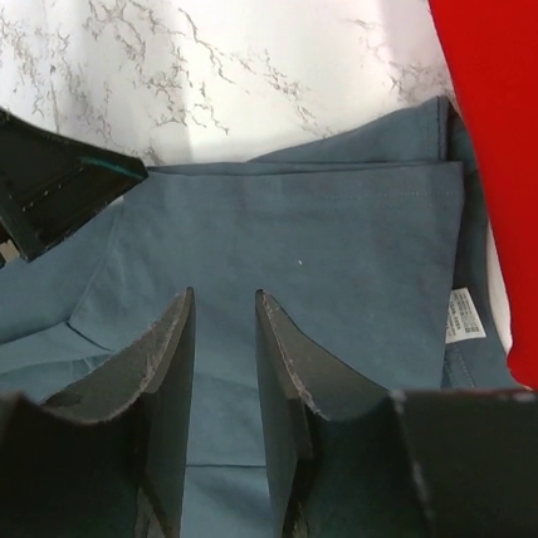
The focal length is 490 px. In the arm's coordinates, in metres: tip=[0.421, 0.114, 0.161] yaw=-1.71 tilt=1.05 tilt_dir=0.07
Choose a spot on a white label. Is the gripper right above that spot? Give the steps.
White label: pixel (465, 324)
Where the gripper would land: (308, 308)
Error right in the picture ≈ 0.080 m
Error up in the picture ≈ -0.009 m
Picture right, in the arm's axes = (cos(yaw), sin(yaw)) = (cos(-1.71), sin(-1.71)) = (-0.139, -0.990)
Picture up, in the arm's axes = (-sin(yaw), cos(yaw)) = (0.990, -0.139)
Move = error right · picture right + error up · picture up = 0.080 · (-0.139, -0.990) + (-0.009) · (0.990, -0.139) = (-0.020, -0.078) m
Goal = tip + move = (0.421, 0.114) + (-0.020, -0.078) = (0.401, 0.036) m
Length of the move = √((-0.020)² + (-0.078)²) = 0.081 m
Lined up (within 0.02 m)? 0.081 ≥ 0.02, so no
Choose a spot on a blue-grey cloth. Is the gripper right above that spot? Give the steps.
Blue-grey cloth: pixel (348, 224)
Where the gripper would land: (308, 308)
Error right in the picture ≈ 0.024 m
Error up in the picture ≈ 0.046 m
Picture right, in the arm's axes = (cos(yaw), sin(yaw)) = (cos(-1.71), sin(-1.71)) = (-0.139, -0.990)
Picture up, in the arm's axes = (-sin(yaw), cos(yaw)) = (0.990, -0.139)
Move = error right · picture right + error up · picture up = 0.024 · (-0.139, -0.990) + 0.046 · (0.990, -0.139) = (0.042, -0.030) m
Goal = tip + move = (0.421, 0.114) + (0.042, -0.030) = (0.463, 0.084) m
Length of the move = √(0.042² + (-0.030)²) = 0.052 m
Lined up (within 0.02 m)? 0.052 ≥ 0.02, so no
